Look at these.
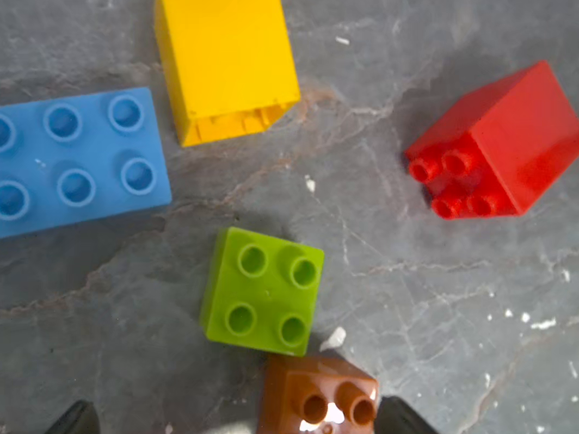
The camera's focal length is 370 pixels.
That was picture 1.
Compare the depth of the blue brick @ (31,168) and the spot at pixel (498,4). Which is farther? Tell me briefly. Probably the spot at pixel (498,4).
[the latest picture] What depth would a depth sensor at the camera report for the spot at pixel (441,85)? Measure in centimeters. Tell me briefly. Depth: 15.9 centimeters.
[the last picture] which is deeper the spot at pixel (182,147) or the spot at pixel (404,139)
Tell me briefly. The spot at pixel (404,139).
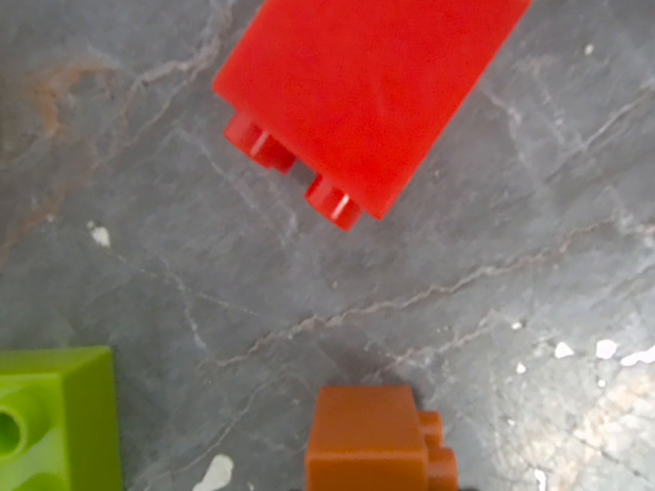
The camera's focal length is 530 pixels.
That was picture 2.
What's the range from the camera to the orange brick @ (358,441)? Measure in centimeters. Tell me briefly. 8.7 centimeters or so.
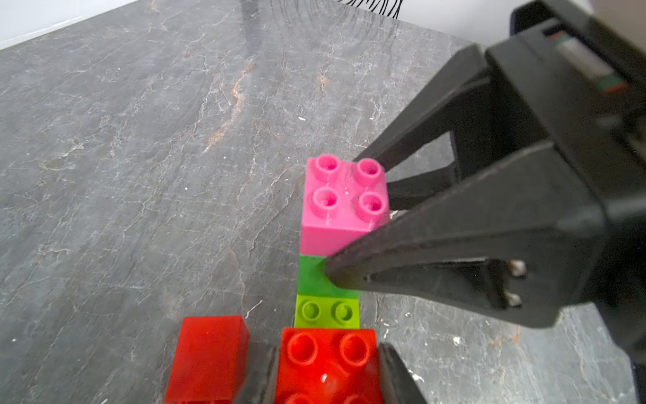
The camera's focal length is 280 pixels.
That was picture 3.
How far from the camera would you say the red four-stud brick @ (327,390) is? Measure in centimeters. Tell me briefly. Looks like 8.0 centimeters.
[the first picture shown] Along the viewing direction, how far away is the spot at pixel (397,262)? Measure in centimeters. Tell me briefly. Depth: 14.9 centimeters.
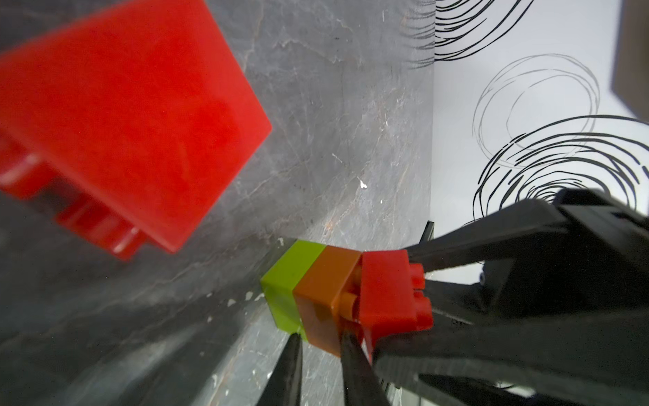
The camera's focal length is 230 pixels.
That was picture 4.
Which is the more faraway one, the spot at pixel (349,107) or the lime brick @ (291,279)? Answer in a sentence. That would be the spot at pixel (349,107).
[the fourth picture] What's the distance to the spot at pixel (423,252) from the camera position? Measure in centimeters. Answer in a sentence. Its depth is about 10.7 centimeters.
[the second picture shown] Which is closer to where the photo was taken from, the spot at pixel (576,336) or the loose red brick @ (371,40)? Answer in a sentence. That's the loose red brick @ (371,40).
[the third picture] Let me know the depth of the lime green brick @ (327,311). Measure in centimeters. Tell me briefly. 11.3 centimeters or so.
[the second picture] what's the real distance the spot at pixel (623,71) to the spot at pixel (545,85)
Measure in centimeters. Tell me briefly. approx 1.6 centimeters
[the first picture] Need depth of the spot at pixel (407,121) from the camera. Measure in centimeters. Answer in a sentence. I'd say 15.3 centimeters.
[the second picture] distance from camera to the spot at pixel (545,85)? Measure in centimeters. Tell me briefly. Somewhere near 10.5 centimeters.
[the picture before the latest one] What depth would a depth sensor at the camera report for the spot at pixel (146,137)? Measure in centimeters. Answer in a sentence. It's roughly 28.6 centimeters from the lens.
